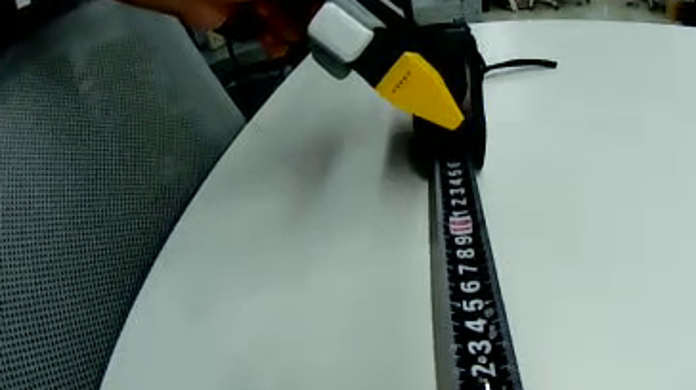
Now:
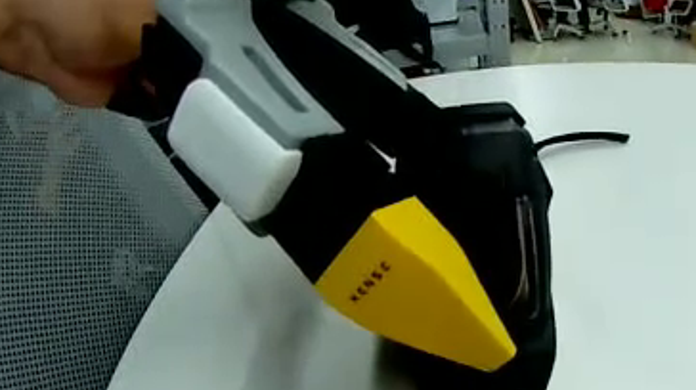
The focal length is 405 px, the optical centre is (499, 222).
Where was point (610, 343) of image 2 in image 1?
[522, 160]
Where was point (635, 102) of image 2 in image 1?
[571, 47]
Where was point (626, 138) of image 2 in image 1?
[555, 67]
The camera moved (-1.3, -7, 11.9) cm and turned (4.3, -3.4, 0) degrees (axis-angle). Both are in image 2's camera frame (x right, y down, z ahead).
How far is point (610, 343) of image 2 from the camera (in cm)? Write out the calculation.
Match in image 1: (522, 160)
Lens distortion: too large to triangulate
Estimated depth ~ 15.4 cm
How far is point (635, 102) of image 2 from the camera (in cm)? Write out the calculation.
Match in image 1: (571, 47)
Lens distortion: too large to triangulate
Estimated depth ~ 37.4 cm
